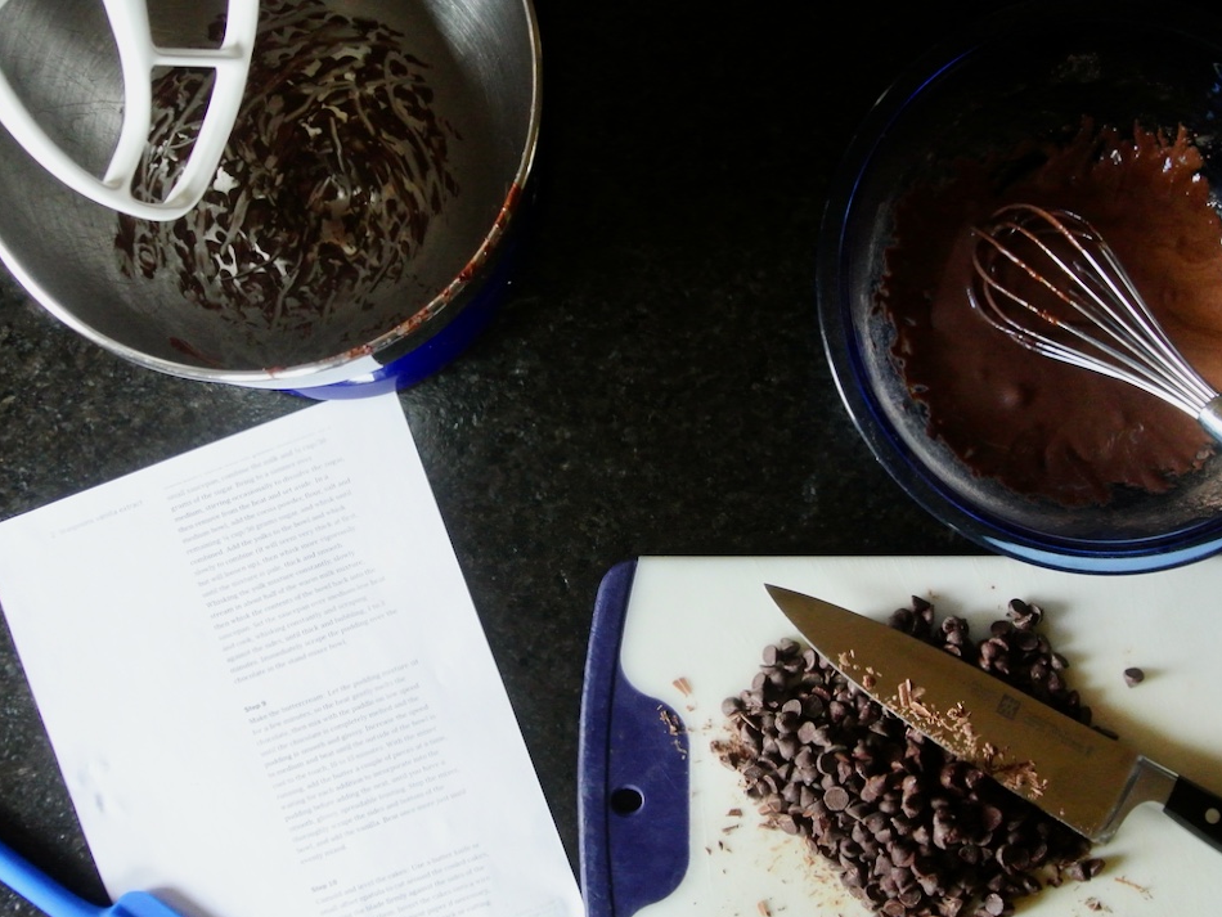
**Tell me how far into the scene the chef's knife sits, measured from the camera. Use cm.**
71.1 centimeters

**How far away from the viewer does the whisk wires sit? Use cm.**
69.7 centimeters

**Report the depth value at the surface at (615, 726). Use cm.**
75.5 centimeters

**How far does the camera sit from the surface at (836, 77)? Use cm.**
75.3 centimeters

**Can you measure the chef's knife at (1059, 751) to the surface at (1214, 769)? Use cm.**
9.6 centimeters

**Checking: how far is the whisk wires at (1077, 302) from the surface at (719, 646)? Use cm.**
24.4 centimeters

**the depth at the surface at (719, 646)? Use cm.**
75.8 centimeters

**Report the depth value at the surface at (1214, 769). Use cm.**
74.6 centimeters

